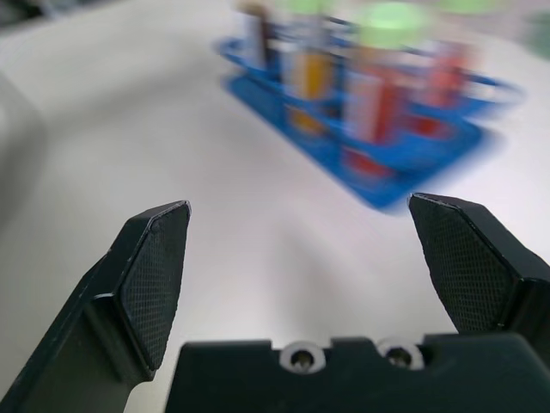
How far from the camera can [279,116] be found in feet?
1.043

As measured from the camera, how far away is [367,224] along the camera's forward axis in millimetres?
227

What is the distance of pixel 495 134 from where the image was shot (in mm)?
273

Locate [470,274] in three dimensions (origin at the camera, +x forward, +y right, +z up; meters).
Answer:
(0.074, 0.044, -0.015)

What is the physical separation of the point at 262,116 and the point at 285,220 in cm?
13.1

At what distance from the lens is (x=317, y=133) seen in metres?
0.284

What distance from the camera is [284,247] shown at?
0.719ft

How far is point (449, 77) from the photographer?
21.5 centimetres

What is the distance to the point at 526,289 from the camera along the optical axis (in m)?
0.061

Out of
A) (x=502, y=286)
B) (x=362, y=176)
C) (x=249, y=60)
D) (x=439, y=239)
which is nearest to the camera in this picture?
(x=502, y=286)

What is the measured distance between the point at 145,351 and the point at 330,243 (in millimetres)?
163

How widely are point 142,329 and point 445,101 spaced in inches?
9.03

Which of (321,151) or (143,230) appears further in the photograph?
(321,151)

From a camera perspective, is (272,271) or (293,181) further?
(293,181)

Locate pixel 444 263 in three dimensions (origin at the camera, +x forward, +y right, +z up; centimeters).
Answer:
(8.6, 4.4, -1.5)

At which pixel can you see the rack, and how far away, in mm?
[405,184], 243 mm

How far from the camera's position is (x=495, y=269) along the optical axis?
0.066 metres

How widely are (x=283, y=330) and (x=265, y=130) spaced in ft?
0.610
